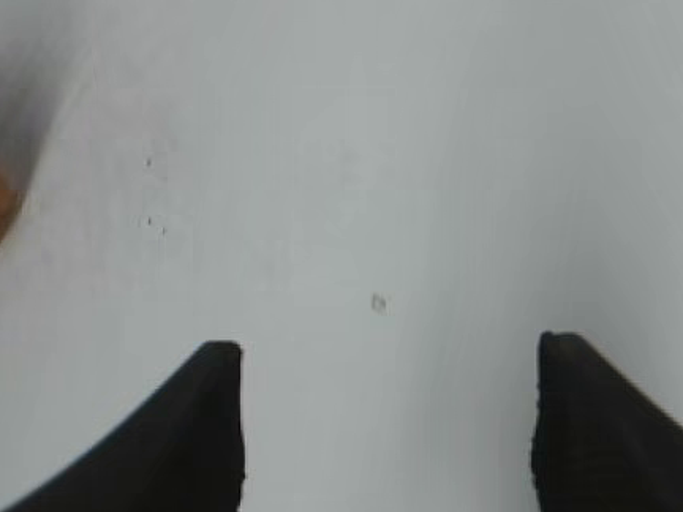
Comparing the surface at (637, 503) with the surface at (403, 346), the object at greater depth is the surface at (403, 346).
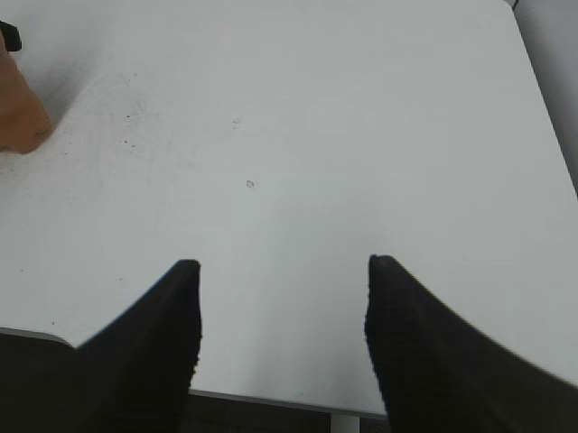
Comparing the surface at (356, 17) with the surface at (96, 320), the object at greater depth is the surface at (356, 17).
